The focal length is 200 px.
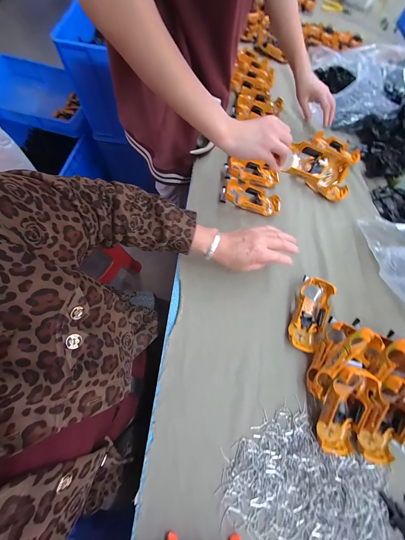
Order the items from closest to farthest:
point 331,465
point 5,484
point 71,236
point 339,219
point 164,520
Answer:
1. point 5,484
2. point 71,236
3. point 164,520
4. point 331,465
5. point 339,219

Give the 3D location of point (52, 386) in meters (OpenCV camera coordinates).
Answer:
(-0.128, 0.099, 0.167)

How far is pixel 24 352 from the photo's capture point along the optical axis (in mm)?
160

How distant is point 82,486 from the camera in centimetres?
21.1

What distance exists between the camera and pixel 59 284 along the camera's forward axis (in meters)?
0.18

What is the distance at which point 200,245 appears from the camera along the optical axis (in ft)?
1.06

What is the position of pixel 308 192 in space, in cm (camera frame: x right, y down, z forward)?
(26.1, -19.1, 48.1)

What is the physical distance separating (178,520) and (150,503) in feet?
0.14

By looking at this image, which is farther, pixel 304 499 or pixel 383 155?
pixel 383 155

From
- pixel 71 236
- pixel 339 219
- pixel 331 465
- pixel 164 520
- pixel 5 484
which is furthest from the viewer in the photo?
pixel 339 219

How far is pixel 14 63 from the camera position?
3.322 ft

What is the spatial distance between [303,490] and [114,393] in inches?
11.90

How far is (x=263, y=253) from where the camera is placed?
0.31 meters

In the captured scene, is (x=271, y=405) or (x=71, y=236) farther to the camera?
(x=271, y=405)

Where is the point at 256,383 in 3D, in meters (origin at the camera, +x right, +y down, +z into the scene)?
(0.090, 0.189, 0.326)

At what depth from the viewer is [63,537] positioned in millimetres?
192

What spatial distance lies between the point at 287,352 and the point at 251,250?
0.19 meters

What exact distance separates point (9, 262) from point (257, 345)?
33.8cm

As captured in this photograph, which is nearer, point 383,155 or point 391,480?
point 391,480

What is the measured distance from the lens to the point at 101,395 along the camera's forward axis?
220 millimetres

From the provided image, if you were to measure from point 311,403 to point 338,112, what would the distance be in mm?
749

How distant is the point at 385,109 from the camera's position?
21.76 inches

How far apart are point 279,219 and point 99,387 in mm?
451
